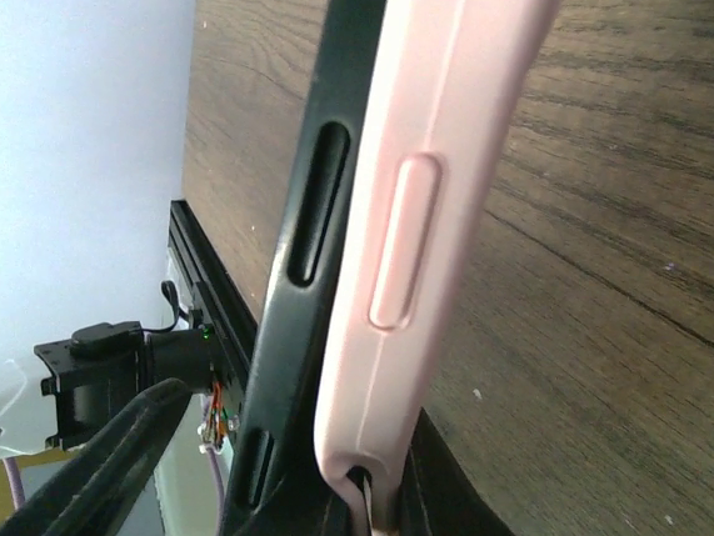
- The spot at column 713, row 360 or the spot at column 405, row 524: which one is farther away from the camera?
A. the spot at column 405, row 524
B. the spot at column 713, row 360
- B. the spot at column 713, row 360
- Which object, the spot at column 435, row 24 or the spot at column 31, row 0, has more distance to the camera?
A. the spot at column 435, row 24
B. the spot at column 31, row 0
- B. the spot at column 31, row 0
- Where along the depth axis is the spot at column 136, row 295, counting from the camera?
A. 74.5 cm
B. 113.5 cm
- A. 74.5 cm
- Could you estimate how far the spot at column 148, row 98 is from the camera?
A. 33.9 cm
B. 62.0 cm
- B. 62.0 cm
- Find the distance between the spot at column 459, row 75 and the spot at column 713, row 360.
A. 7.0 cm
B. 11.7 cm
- B. 11.7 cm
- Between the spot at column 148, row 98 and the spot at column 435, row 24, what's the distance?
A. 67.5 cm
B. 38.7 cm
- A. 67.5 cm
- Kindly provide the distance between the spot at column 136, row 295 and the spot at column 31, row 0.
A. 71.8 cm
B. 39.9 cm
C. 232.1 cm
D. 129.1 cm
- B. 39.9 cm
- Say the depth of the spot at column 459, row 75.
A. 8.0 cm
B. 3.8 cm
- B. 3.8 cm
